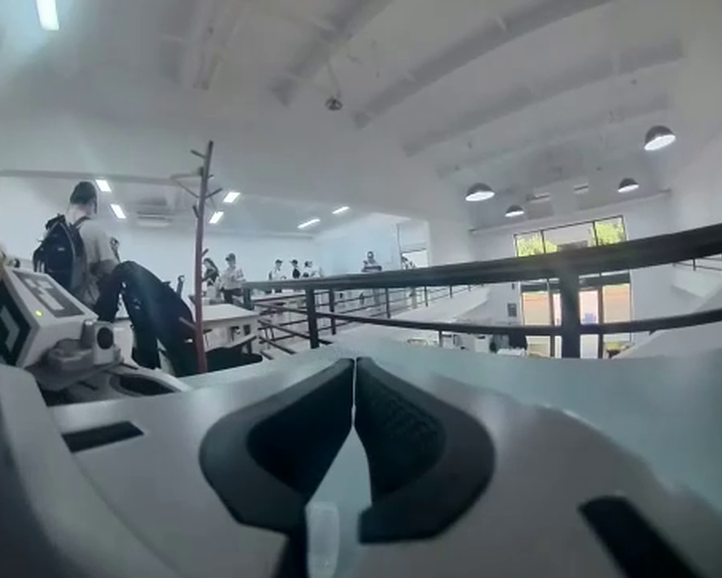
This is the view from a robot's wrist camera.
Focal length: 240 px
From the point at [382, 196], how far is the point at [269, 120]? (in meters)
2.55 meters
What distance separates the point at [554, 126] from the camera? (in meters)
3.05 meters
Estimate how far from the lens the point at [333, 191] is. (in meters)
3.89 meters
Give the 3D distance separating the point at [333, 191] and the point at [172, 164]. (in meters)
2.51 meters
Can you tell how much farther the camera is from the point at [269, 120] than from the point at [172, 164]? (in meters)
0.67 meters
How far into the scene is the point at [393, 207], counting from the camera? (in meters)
4.74 meters
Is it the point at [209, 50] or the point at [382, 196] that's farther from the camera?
the point at [382, 196]
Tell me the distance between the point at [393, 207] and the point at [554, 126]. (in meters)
3.61 meters
